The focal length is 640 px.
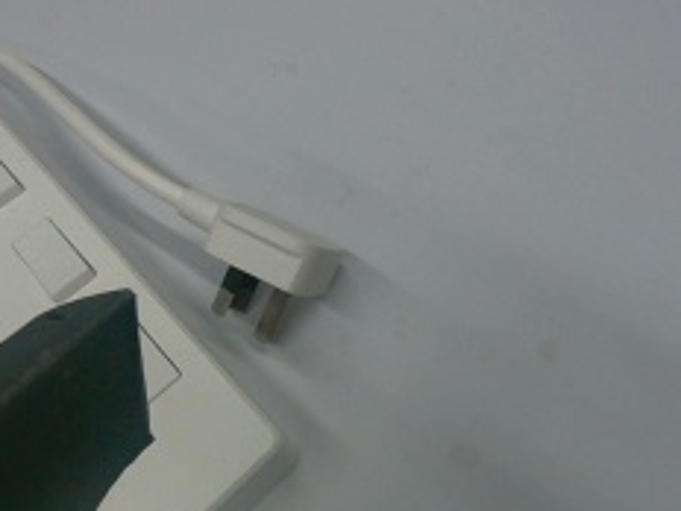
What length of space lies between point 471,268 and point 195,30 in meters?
0.161

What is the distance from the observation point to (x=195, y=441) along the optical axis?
0.172 meters

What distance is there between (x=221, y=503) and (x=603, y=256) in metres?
0.143

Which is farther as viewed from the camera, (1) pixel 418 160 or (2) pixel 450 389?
(1) pixel 418 160

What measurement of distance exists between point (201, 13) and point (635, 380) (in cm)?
23.0

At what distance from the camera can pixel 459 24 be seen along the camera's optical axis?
0.268 metres

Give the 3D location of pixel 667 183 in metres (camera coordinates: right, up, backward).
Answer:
(0.118, 0.026, -0.221)

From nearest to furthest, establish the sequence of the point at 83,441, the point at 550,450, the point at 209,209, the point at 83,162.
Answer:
the point at 83,441, the point at 550,450, the point at 209,209, the point at 83,162

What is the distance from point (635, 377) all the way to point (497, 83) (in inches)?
4.94

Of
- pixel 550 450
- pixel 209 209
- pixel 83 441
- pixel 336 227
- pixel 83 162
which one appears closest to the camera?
pixel 83 441

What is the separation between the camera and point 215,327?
0.214 metres

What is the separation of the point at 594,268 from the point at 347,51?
0.440 ft

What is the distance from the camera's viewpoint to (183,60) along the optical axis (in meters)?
0.273

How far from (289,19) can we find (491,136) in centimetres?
10.5

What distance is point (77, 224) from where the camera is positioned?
0.685 feet

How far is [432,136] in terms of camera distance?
0.242 metres

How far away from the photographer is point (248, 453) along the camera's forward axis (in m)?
0.169

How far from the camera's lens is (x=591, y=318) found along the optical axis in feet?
0.659

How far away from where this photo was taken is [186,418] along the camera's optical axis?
17.5 cm

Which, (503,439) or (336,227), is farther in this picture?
(336,227)

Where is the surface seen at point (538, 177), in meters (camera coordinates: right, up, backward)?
(0.072, 0.028, -0.228)

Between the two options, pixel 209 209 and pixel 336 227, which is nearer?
pixel 209 209

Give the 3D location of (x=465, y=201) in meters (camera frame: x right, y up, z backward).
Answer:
(0.045, 0.019, -0.227)
